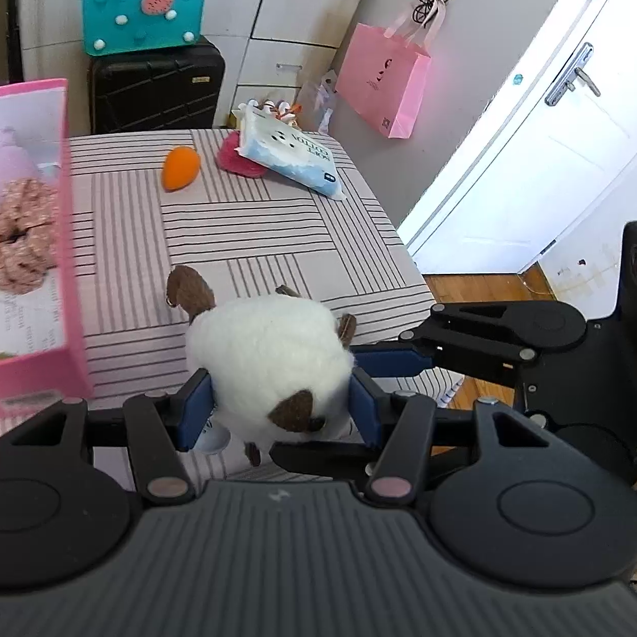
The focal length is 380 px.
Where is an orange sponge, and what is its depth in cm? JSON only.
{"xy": [180, 168], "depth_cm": 37.9}
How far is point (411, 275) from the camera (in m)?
0.436
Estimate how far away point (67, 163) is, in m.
0.297
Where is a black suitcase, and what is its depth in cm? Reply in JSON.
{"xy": [154, 89], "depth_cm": 83.2}
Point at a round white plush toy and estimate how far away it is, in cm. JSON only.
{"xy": [269, 361], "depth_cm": 14.3}
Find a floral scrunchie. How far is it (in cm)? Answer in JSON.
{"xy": [12, 244], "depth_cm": 25.8}
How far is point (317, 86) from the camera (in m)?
1.211
